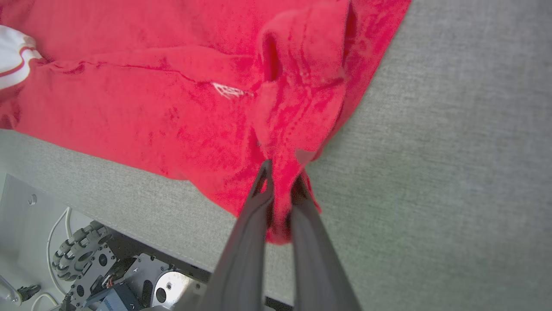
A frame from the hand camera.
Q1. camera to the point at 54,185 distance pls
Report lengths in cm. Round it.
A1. Roughly 20 centimetres from the viewpoint.

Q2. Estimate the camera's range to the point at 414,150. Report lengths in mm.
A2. Approximately 108 millimetres.

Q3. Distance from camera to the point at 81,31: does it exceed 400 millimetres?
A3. no

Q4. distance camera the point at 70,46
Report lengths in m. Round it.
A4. 0.17 metres or so.

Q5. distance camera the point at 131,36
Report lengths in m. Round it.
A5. 0.15 metres, roughly.

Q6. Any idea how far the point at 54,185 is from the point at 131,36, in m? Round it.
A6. Estimated: 0.17 metres.

